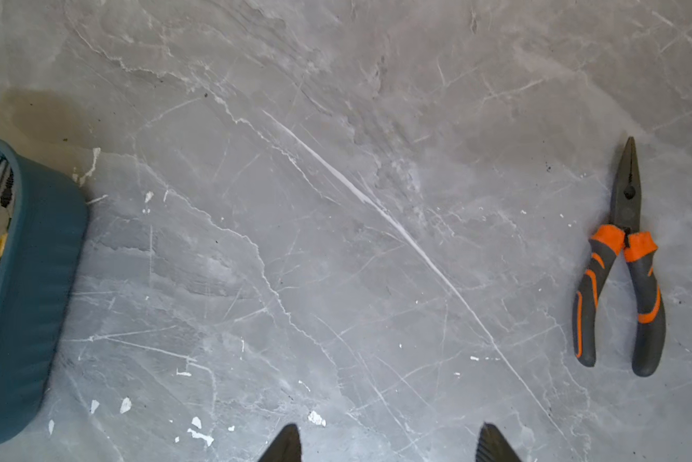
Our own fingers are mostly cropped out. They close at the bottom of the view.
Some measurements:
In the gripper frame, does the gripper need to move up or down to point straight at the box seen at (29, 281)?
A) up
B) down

B

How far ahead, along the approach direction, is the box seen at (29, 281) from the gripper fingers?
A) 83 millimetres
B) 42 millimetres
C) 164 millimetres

C

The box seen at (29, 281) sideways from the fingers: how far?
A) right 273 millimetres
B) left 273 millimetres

B

